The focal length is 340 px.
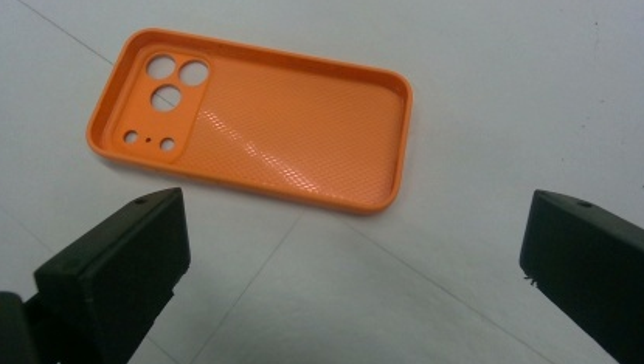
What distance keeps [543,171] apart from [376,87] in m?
0.094

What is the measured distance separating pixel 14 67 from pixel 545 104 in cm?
29.6

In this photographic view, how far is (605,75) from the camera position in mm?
181

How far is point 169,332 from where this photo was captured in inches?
5.86

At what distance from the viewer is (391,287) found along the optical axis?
0.152 metres

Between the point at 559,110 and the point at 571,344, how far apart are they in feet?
0.371

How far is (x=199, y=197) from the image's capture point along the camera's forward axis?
0.167 meters

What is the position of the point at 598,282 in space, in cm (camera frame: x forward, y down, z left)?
(7.0, 2.1, -5.8)

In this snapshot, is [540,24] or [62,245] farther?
[540,24]

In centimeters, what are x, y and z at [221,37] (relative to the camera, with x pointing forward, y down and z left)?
(19.5, -8.4, 5.8)

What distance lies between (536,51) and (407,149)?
96mm

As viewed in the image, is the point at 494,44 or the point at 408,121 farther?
the point at 494,44

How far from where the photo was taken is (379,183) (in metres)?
0.165

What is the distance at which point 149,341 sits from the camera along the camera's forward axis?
14.8 centimetres

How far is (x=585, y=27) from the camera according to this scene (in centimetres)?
19.0

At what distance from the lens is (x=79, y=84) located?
18.8 cm

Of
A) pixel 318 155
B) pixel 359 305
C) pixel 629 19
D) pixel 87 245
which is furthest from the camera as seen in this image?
pixel 629 19

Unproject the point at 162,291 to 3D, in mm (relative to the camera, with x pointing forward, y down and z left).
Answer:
(77, 25, 37)

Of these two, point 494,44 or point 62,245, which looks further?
point 494,44

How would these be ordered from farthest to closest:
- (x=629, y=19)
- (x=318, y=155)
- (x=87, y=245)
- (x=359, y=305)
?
1. (x=629, y=19)
2. (x=318, y=155)
3. (x=359, y=305)
4. (x=87, y=245)

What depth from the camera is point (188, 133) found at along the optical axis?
17.5cm

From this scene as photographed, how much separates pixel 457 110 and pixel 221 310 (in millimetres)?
152

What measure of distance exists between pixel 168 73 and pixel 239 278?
0.121 metres
